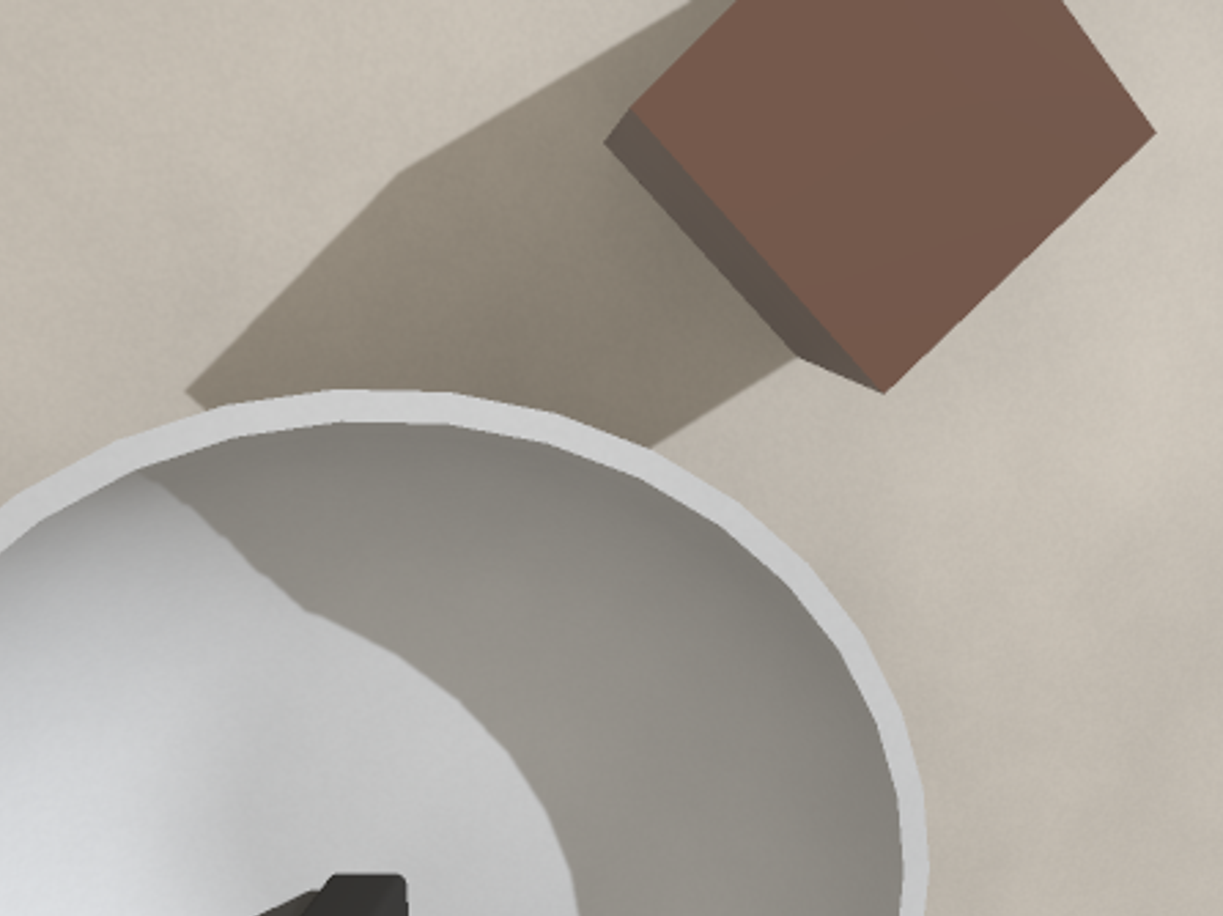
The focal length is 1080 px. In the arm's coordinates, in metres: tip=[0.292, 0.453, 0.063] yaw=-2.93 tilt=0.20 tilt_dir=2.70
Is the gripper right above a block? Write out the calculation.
Block: at (878, 160)
Where the gripper would land: (744, 710)
Gap right in the image ≈ 0.009 m
Gap up in the image ≈ 0.064 m
Image right, in the arm's axes = (cos(yaw), sin(yaw)) = (cos(-2.93), sin(-2.93)) = (-0.978, -0.210)
Image up, in the arm's axes = (-sin(yaw), cos(yaw)) = (0.210, -0.978)
Move = gap right × image right + gap up × image up = 0.009 × (-0.978, -0.210) + 0.064 × (0.210, -0.978) = (0.005, -0.064) m
Target = tip + move = (0.292, 0.453) + (0.005, -0.064) = (0.297, 0.389) m
Length of the move = √(0.005² + (-0.064)²) = 0.064 m
Lined up (within 0.02 m)? 0.064 ≥ 0.02, so no
